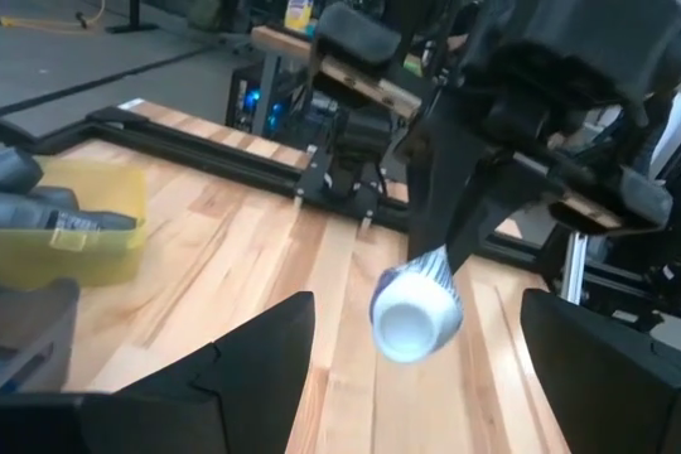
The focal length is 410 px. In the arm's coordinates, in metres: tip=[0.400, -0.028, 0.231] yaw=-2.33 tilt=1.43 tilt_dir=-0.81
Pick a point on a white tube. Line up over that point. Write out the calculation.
White tube: at (416, 313)
Spot straight below the gripper: below the picture
Offset right in the picture ≈ 0.004 m
Offset up in the picture ≈ 0.013 m
Picture right, in the arm's axes = (cos(yaw), sin(yaw)) = (cos(-2.33), sin(-2.33)) = (-0.688, -0.725)
Picture up, in the arm's axes = (-sin(yaw), cos(yaw)) = (0.725, -0.688)
Move = offset right × picture right + offset up × picture up = 0.004 × (-0.688, -0.725) + 0.013 × (0.725, -0.688) = (0.007, -0.012) m
Target = tip + move = (0.400, -0.028) + (0.007, -0.012) = (0.407, -0.040) m
Distance to move = √(0.007² + (-0.012)²) = 0.014 m
Already lined up (within 0.02 m)? 0.014 < 0.02, so yes
